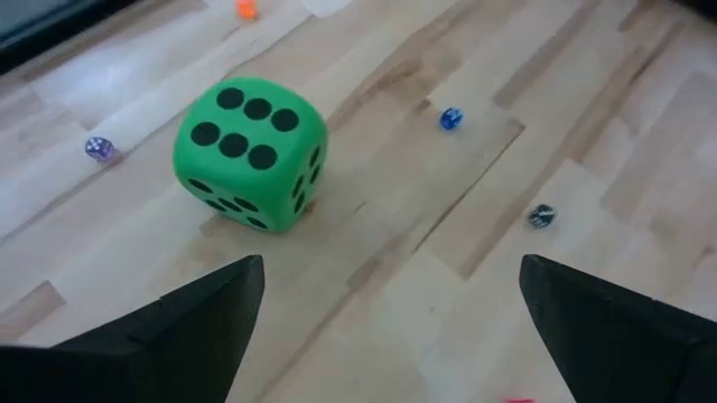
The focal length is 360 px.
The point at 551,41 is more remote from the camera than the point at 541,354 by 11.8 cm.
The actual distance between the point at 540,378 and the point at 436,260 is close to 10.8 cm.
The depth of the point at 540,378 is 25.2 cm.
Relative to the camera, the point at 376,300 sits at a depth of 26.5 cm.
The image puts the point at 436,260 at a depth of 27.9 cm.
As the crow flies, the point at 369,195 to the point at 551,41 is 26.6 cm.
